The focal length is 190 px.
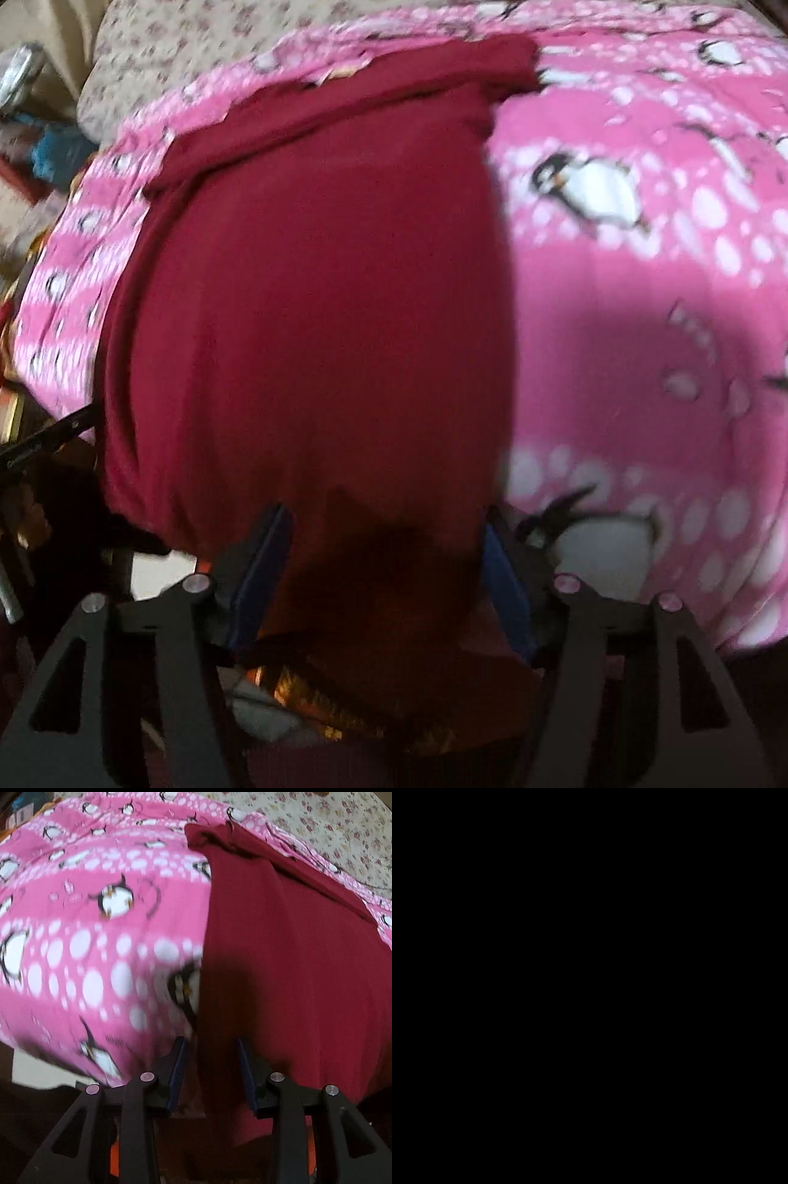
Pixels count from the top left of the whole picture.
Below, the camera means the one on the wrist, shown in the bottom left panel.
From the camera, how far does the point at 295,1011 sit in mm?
124

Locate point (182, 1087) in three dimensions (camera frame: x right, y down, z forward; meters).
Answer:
(-0.009, 0.062, 0.104)

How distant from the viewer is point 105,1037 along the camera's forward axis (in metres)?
0.108

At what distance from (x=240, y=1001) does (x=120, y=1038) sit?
83 millimetres

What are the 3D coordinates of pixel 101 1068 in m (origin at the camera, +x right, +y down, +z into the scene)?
(-0.065, 0.053, 0.105)

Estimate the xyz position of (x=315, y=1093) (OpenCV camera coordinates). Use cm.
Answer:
(5.3, 4.8, 6.0)

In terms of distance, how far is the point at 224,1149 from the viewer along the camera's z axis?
3.61 inches

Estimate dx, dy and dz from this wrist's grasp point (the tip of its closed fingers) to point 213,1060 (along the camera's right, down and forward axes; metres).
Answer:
(-0.001, 0.007, -0.017)

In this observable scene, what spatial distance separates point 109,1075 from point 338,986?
214 millimetres

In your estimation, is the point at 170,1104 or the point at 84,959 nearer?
the point at 170,1104

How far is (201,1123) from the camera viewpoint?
100 mm

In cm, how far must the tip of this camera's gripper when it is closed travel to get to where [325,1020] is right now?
10.3

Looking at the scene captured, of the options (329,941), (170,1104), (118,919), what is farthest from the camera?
(329,941)

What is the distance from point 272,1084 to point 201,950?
3.91 inches

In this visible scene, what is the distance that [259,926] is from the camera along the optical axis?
147mm

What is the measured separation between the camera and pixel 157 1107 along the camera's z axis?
64 millimetres

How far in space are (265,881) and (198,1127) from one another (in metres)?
0.235

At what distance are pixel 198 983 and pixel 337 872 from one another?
56.7cm

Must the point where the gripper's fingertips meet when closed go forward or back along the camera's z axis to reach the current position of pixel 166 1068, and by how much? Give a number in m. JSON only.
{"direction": "back", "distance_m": 0.045}

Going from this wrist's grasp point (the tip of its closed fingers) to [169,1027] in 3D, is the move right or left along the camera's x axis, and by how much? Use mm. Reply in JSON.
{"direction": "left", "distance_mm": 29}

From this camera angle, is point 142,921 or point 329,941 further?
point 329,941

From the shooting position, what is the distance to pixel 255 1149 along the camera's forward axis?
9.0 centimetres

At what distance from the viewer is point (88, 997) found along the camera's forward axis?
0.362 feet

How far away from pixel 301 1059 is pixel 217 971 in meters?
0.091

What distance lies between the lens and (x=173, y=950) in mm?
130

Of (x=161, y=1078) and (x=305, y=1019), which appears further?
(x=305, y=1019)

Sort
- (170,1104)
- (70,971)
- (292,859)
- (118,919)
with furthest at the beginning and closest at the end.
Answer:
(292,859)
(118,919)
(70,971)
(170,1104)
